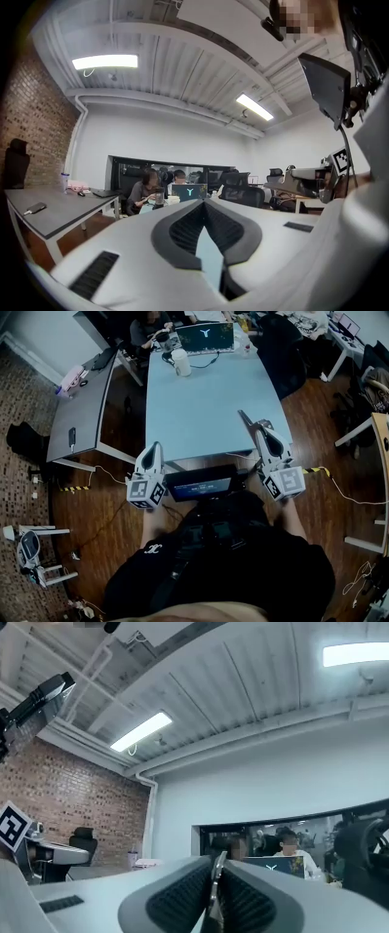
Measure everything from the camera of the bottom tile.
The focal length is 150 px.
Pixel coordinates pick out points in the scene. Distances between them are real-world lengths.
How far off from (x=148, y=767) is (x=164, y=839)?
1.34 m

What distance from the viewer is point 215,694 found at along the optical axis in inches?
69.48

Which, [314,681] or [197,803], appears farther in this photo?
[197,803]

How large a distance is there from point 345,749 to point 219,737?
1877 millimetres

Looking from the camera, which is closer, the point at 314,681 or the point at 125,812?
the point at 314,681

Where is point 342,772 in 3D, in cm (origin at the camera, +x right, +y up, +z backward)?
(199.8, 7.4, -140.3)

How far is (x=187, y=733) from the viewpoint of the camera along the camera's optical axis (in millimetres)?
2513

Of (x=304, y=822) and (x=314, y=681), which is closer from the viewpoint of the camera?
(x=314, y=681)

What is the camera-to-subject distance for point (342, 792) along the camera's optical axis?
1.35 meters

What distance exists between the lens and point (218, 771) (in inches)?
100.94

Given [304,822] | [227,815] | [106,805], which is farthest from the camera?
[106,805]

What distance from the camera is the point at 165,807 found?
2.92 meters

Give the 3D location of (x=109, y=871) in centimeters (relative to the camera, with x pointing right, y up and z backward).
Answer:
(-82.7, -86.8, -118.4)

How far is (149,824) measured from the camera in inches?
106.86

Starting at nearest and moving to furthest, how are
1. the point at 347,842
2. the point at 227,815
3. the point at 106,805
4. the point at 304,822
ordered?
the point at 347,842, the point at 304,822, the point at 227,815, the point at 106,805

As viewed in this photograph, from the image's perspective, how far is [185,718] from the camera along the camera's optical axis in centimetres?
220.1

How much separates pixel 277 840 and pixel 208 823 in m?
1.22

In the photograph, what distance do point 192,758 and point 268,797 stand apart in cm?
132.2

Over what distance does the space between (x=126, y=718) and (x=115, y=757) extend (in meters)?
0.80

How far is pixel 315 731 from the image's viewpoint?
177.0cm

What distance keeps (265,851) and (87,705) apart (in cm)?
304.1

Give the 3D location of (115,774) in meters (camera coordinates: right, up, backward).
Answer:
(-1.539, 0.058, -2.754)

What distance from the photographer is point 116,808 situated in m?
2.63
